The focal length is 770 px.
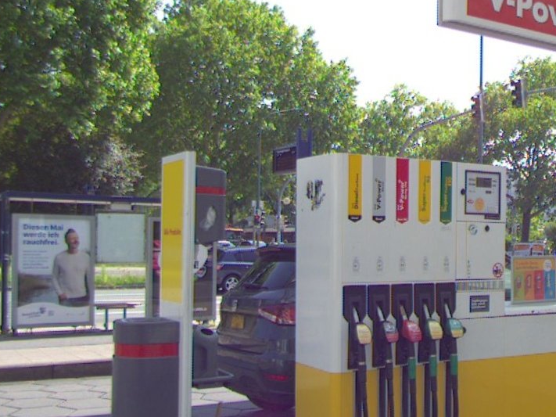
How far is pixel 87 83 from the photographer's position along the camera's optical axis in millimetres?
39504

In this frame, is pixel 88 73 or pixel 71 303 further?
pixel 88 73

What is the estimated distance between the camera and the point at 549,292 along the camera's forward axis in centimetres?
536

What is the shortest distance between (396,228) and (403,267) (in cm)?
24

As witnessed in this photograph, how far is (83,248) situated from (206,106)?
44.4 m

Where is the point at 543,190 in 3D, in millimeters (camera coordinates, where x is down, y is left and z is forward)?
(-1689, -25481, 71087)

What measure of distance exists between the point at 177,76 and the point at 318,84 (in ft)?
36.6

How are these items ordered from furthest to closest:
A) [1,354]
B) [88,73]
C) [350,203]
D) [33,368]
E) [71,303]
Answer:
[88,73], [71,303], [1,354], [33,368], [350,203]

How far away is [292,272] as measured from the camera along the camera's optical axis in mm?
4659

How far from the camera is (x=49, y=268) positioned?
1392cm

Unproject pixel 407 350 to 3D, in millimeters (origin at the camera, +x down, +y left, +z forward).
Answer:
(802, -765, 4461)

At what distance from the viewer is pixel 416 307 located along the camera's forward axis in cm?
455

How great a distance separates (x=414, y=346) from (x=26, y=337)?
29.7ft

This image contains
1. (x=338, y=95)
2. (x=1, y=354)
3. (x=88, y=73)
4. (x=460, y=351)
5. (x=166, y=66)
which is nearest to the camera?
(x=460, y=351)

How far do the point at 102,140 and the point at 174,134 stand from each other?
47.8 ft

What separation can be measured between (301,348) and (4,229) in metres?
10.4

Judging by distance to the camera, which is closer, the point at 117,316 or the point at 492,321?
the point at 117,316

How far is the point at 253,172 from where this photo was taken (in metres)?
62.1

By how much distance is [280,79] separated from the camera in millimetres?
57161

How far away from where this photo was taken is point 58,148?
42047 millimetres

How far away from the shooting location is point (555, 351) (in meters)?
5.03

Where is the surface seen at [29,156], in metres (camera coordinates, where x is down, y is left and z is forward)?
(-2.52, 12.72, 42.77)

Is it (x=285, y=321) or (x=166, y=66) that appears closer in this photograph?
(x=285, y=321)
